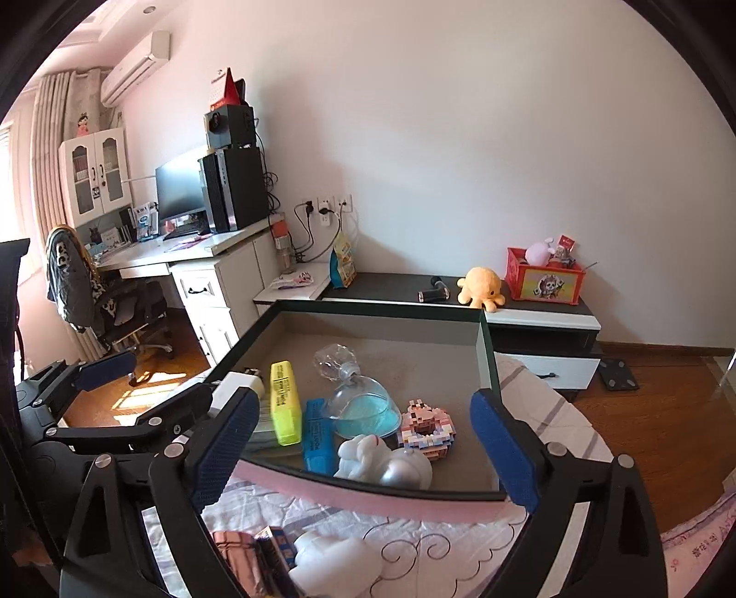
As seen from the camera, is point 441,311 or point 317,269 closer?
point 441,311

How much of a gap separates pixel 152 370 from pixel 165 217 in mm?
973

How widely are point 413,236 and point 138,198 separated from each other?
2.080m

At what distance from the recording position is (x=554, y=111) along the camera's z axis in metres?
0.771

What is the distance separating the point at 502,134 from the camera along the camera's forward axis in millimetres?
912

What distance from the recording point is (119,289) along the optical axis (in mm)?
1155

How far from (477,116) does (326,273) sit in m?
0.986

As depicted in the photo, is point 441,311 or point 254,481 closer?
point 254,481

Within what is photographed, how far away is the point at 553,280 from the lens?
96.3 centimetres

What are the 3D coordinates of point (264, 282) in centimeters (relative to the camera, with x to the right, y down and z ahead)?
(-45.1, -15.0, 124.6)

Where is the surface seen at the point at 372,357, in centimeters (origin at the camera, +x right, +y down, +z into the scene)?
(1.2, 5.2, 34.9)

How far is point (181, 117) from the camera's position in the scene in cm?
116.8

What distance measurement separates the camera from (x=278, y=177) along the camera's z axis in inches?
49.42

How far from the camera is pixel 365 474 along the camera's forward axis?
17.3cm

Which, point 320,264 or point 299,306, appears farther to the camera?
point 320,264

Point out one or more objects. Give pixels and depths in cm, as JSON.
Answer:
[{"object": "red box", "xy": [544, 278], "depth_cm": 97.1}, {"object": "pink block model", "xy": [428, 427], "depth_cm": 23.2}, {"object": "orange plush octopus", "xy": [480, 285], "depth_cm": 98.6}, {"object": "dark low cabinet", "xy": [395, 283], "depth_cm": 125.6}, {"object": "blue highlighter", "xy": [316, 434], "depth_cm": 23.8}, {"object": "white toy", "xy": [382, 462], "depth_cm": 18.1}]

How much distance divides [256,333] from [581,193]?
4.565 ft

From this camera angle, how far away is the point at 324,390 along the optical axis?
304 millimetres
